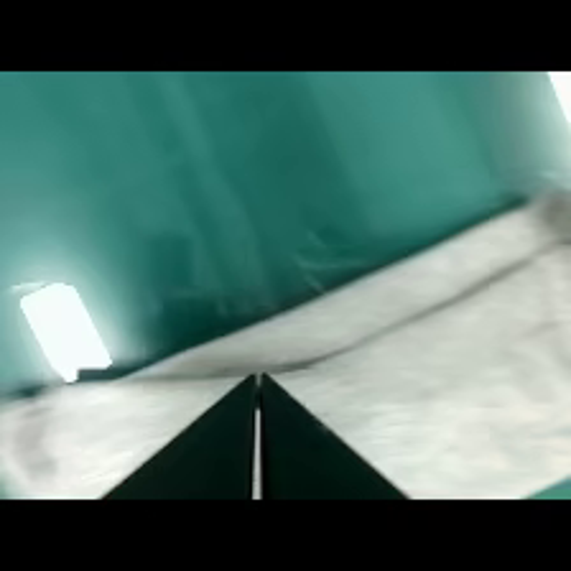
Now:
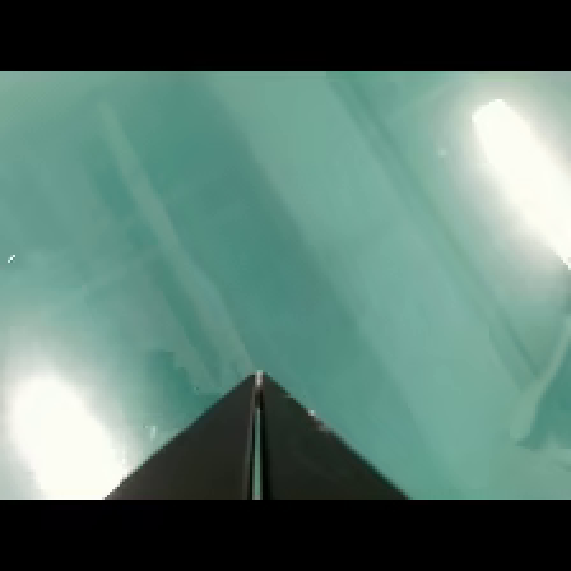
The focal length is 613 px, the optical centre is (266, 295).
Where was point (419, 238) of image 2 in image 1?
out of view
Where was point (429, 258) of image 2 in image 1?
out of view
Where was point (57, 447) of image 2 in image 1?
out of view
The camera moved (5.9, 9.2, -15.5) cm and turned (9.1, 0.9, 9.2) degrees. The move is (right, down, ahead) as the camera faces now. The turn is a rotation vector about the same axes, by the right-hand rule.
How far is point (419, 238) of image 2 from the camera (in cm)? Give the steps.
Same point in image 1: out of view, so can't triangulate
Estimated depth ≈ 47.7 cm
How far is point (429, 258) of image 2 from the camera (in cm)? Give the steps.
Same point in image 1: out of view, so can't triangulate
Estimated depth ≈ 47.5 cm
